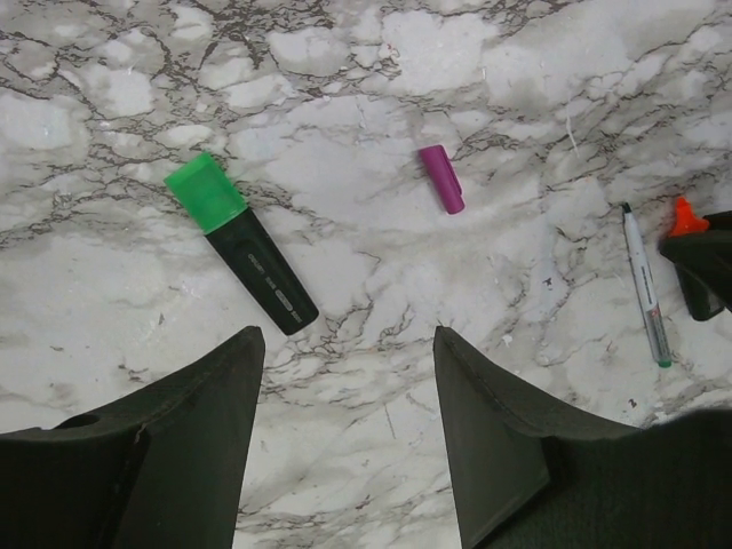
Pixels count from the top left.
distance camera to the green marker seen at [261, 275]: 240mm
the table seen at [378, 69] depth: 237mm
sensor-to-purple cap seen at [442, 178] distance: 252mm
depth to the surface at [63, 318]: 238mm
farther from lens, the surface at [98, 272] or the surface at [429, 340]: the surface at [429, 340]
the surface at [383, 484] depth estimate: 316mm
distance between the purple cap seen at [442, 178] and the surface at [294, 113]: 87mm
